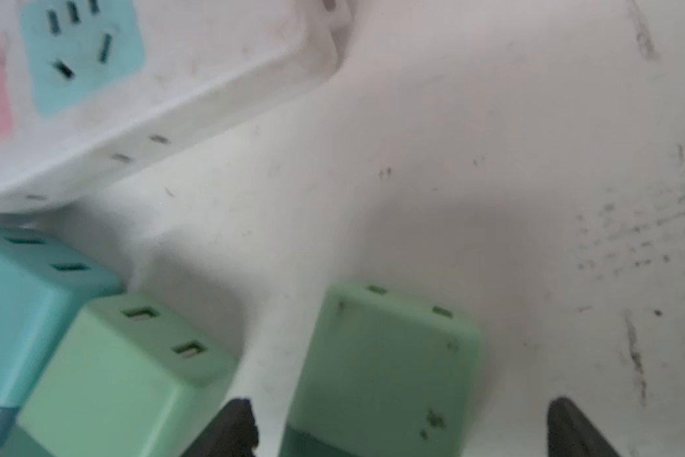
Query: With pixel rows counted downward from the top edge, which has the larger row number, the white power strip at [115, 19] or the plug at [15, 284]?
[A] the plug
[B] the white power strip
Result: A
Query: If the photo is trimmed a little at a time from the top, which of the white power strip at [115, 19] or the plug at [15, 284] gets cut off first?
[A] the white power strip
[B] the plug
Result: A
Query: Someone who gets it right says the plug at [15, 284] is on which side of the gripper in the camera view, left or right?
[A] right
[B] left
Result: B
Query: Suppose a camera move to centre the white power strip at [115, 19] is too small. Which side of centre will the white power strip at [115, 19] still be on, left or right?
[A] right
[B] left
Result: B
